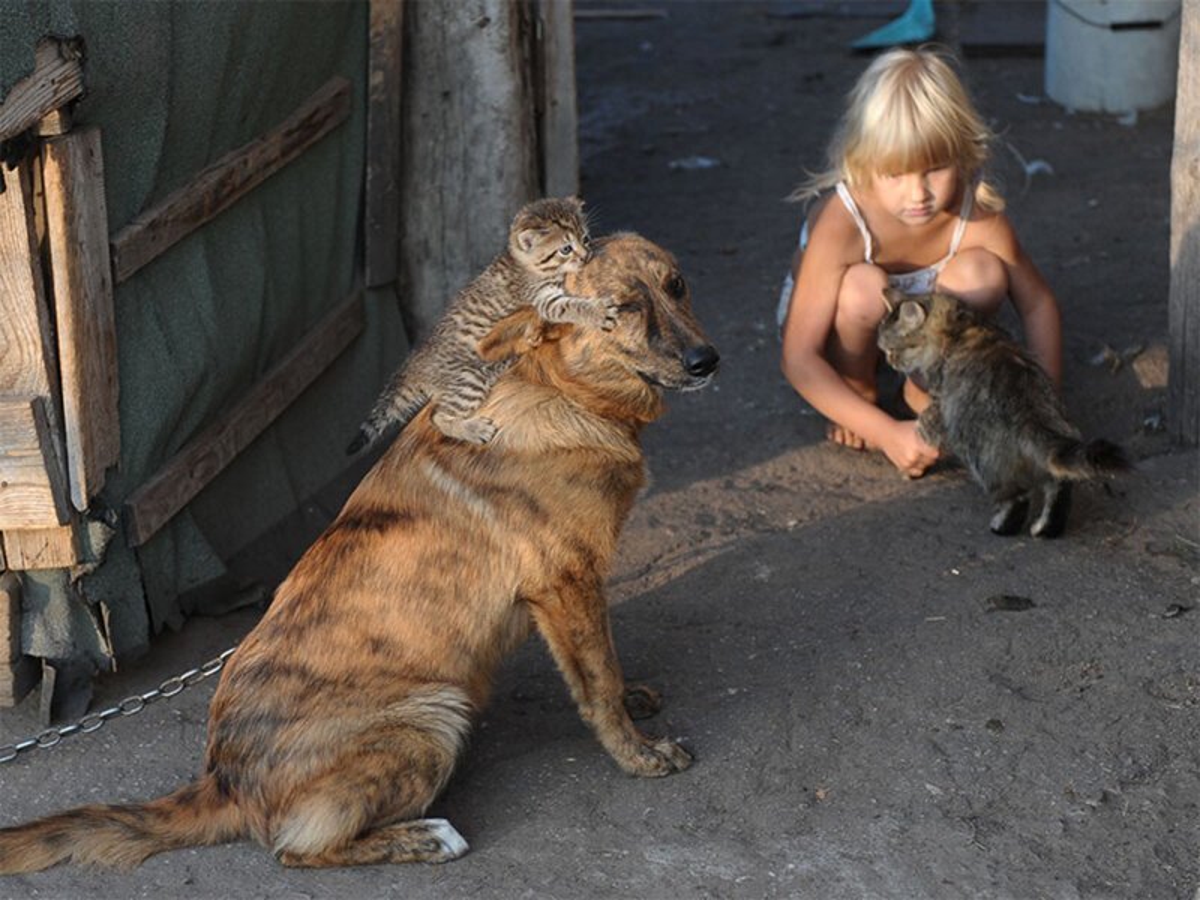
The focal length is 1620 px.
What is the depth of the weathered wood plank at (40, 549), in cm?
458.2
